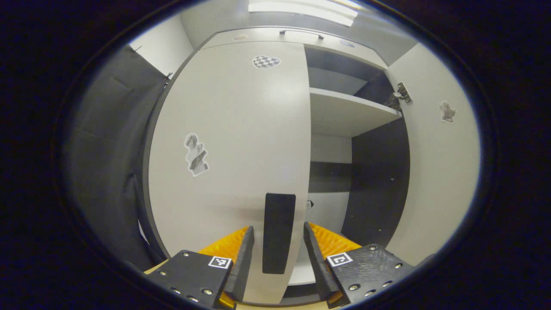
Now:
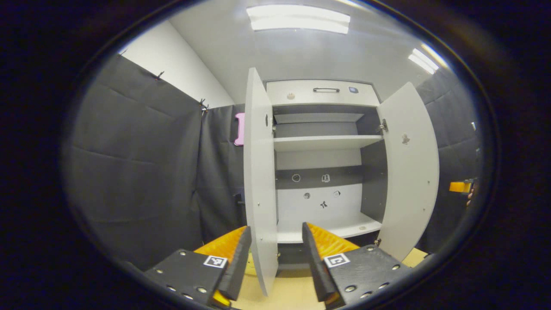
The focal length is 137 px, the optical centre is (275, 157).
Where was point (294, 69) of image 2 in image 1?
hidden
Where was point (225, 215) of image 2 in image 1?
hidden
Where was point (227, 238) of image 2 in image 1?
on the gripper
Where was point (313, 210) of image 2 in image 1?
hidden
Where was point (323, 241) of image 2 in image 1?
on the gripper
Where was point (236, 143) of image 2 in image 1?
hidden
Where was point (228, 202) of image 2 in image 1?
hidden
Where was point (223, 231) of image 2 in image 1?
hidden
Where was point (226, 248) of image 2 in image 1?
on the gripper
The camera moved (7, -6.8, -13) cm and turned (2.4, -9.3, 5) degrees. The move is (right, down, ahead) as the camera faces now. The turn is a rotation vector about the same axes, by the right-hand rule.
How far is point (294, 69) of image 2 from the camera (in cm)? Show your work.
Match in image 1: hidden, so can't triangulate
Depth by eye ≈ 169.7 cm
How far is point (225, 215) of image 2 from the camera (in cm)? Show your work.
Match in image 1: hidden, so can't triangulate
Depth by eye ≈ 83.3 cm
